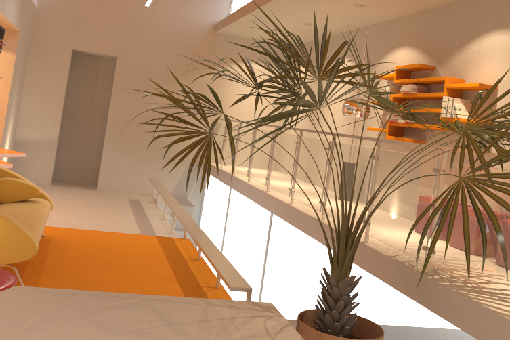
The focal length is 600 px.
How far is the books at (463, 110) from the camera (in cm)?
621.9
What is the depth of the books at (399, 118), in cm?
747.3
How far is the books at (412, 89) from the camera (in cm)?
725.0
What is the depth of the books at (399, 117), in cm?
747.4
